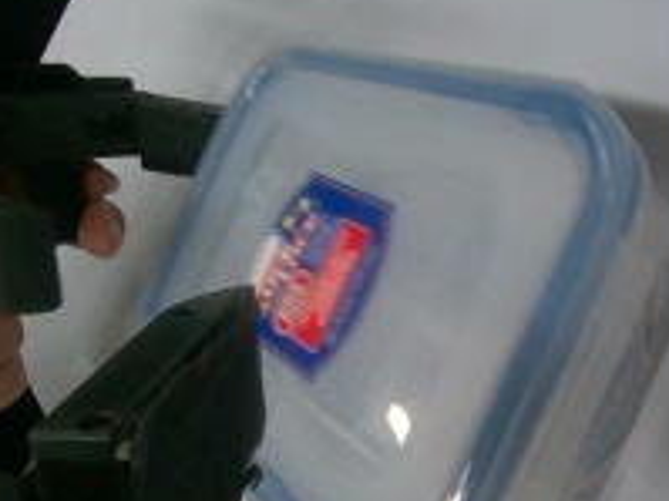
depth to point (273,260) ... 15.7 centimeters
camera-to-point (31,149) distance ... 24.2 centimeters
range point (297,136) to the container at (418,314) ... 6.2 centimeters
